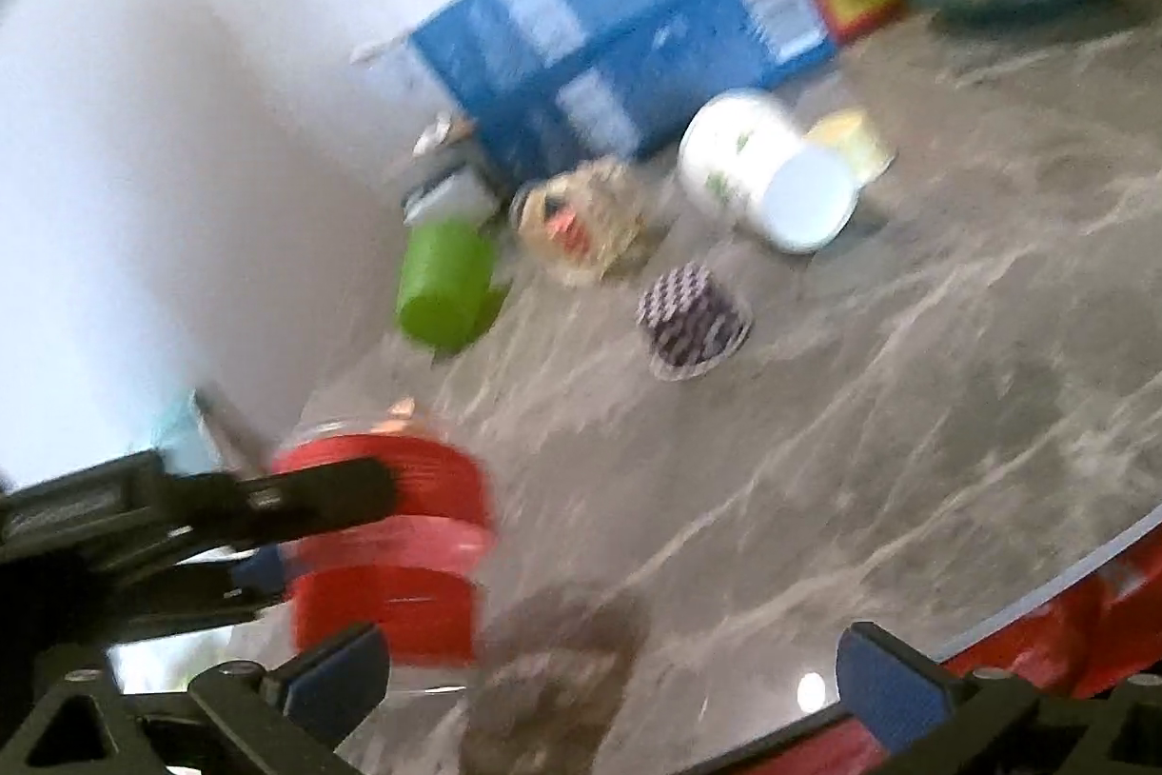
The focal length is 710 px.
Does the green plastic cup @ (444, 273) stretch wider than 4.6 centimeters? yes
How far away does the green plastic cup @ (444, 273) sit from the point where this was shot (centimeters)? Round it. 47 centimeters.
